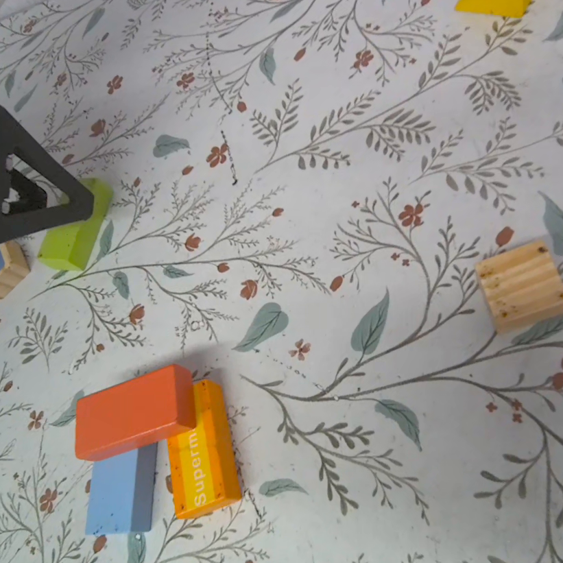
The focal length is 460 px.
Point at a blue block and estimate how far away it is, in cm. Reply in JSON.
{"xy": [123, 475], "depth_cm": 23.2}
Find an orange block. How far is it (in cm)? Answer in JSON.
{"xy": [136, 412], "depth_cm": 22.3}
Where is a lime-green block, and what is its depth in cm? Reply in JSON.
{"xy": [68, 244], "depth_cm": 30.6}
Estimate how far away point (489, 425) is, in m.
0.195
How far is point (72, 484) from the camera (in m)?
0.260
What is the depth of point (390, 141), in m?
0.259
